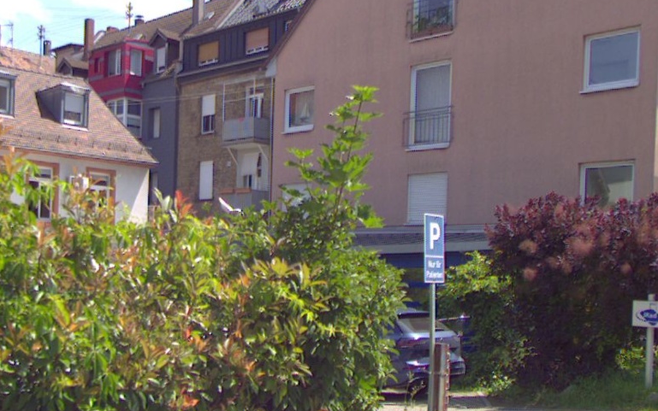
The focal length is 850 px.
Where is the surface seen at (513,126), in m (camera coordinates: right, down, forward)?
(4.24, -1.72, 21.47)

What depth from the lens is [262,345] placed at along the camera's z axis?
368 centimetres

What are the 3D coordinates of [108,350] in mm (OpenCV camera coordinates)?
(-788, 498, 2934)

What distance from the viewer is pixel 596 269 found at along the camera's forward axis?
11.9m

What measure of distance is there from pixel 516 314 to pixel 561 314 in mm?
899

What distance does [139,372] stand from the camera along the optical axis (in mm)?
3448

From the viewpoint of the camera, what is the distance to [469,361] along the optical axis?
15678 mm

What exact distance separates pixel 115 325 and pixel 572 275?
1031cm

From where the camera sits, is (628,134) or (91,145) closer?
(628,134)

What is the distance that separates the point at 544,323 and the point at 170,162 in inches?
1398

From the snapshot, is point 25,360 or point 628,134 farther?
point 628,134

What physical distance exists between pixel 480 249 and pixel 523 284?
6.62m

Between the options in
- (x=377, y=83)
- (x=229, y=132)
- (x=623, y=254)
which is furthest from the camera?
(x=229, y=132)

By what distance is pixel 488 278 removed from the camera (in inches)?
604

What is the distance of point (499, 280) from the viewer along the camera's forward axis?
1515 centimetres

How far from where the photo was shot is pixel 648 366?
11.5 metres

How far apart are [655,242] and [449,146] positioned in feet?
36.9

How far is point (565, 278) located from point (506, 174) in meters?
9.13

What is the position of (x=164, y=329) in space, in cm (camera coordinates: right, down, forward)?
(-68, 50, 347)

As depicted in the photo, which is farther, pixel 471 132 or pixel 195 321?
pixel 471 132

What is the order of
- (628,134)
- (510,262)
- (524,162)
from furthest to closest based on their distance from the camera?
(524,162), (628,134), (510,262)

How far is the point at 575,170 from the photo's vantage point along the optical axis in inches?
805

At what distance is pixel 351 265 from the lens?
16.5 feet
